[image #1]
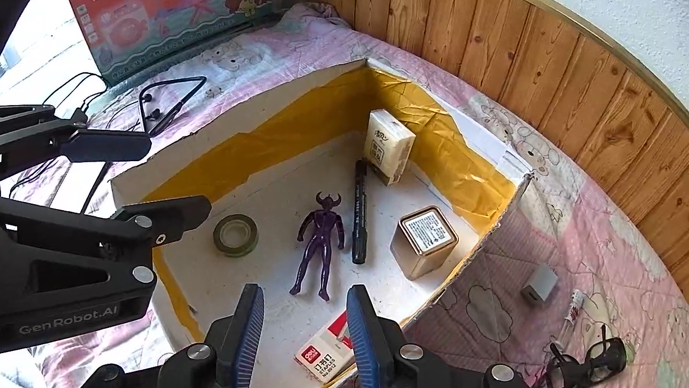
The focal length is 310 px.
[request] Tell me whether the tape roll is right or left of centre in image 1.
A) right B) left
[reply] B
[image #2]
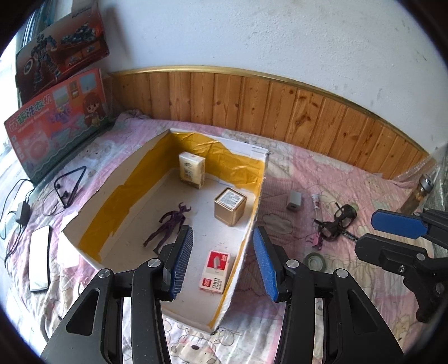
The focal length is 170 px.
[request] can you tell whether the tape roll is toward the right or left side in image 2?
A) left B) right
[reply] B
